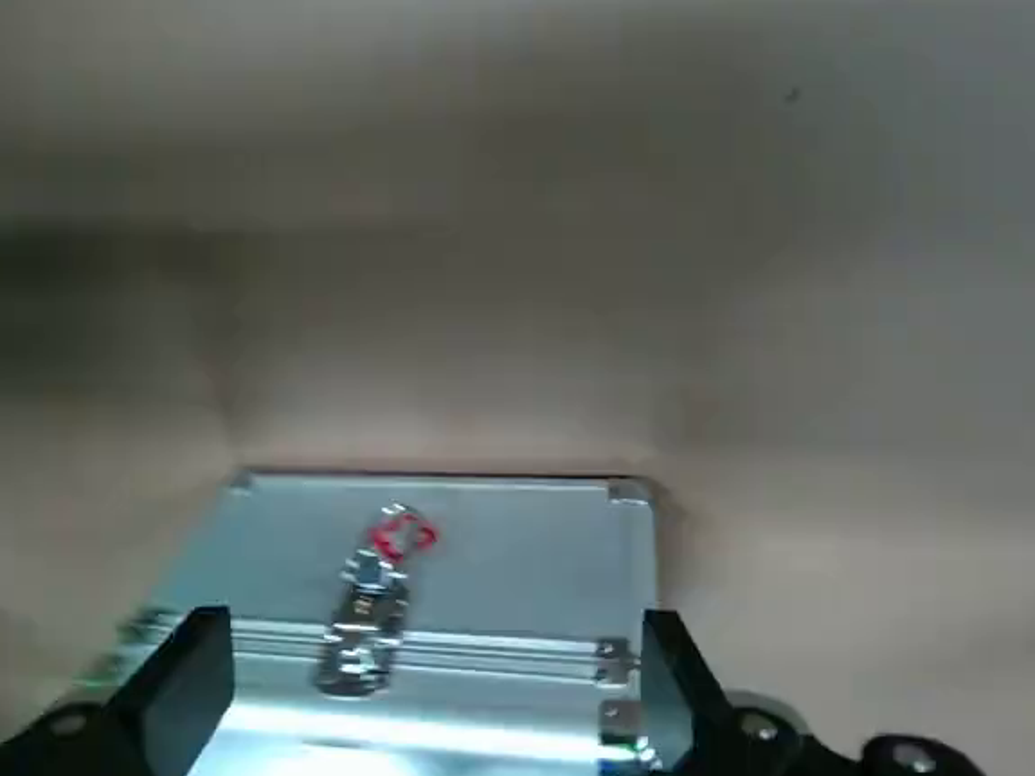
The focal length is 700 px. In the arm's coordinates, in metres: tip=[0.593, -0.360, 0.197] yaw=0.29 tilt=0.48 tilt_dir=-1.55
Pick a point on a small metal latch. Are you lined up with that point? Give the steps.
Small metal latch: pixel (612, 652)
Going straight down, the gripper lands at: (526, 265)
Offset right in the picture ~ 0.049 m
Offset up in the picture ~ -0.114 m
Picture right, in the arm's axes = (cos(yaw), sin(yaw)) = (cos(0.29), sin(0.29)) = (0.958, 0.286)
Picture up, in the arm's axes = (-sin(yaw), cos(yaw)) = (-0.286, 0.958)
Move = offset right * picture right + offset up * picture up = 0.049 * (0.958, 0.286) + (-0.114) * (-0.286, 0.958) = (0.080, -0.095) m
New position = tip + move = (0.593, -0.360) + (0.080, -0.095) = (0.673, -0.455) m
Distance to move = sqrt(0.080**2 + (-0.095)**2) = 0.124 m
Lined up (within 0.02 m)? 0.124 >= 0.02, so no
